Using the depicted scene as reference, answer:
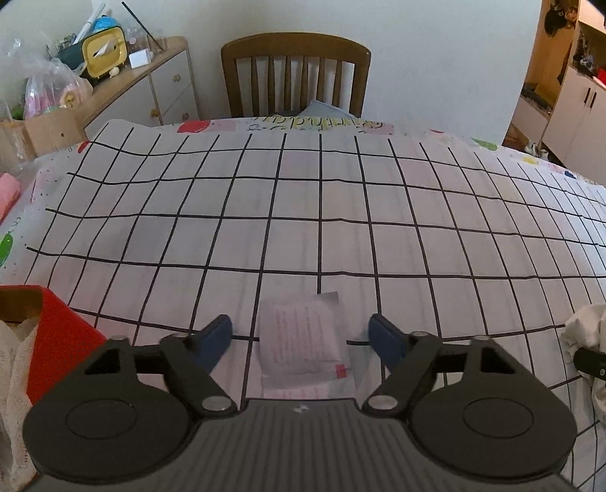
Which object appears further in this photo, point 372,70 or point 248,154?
point 372,70

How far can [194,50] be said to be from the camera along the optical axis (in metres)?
0.73

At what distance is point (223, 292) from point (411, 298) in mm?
122

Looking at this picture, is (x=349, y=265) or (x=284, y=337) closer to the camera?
(x=284, y=337)

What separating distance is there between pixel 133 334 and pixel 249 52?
0.85m

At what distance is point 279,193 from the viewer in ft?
0.77

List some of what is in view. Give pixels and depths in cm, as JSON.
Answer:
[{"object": "small packet", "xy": [307, 341], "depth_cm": 15.8}]

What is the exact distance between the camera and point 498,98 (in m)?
0.82

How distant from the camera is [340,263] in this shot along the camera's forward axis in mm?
191

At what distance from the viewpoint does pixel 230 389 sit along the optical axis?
0.14 meters

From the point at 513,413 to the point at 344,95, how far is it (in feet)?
2.99

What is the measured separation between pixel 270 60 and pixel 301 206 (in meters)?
0.77

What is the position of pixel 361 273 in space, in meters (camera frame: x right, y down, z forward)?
(0.041, 0.014, 0.186)

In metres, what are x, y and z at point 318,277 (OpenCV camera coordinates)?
(0.012, 0.017, 0.184)

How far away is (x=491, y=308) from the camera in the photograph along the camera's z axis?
16.7cm

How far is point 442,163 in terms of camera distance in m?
0.27

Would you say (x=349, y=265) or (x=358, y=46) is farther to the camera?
(x=358, y=46)

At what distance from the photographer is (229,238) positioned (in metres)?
0.20
